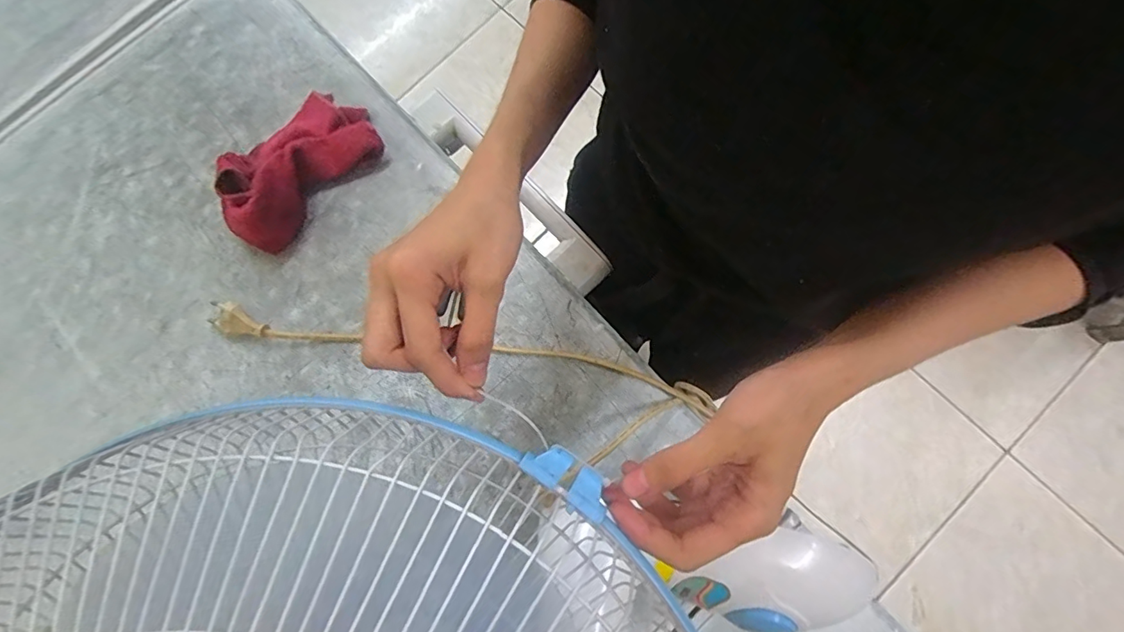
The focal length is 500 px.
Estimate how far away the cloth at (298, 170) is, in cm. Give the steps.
Edges: (233, 234), (363, 107)
Physical size ≈ 17.2 cm
Size in the image = √((363 − 233)² + (234 − 107)²) = 182 px
Distance = focal length × physical size / size in the image = 500 × 17.2 / 182 = 47.3 cm
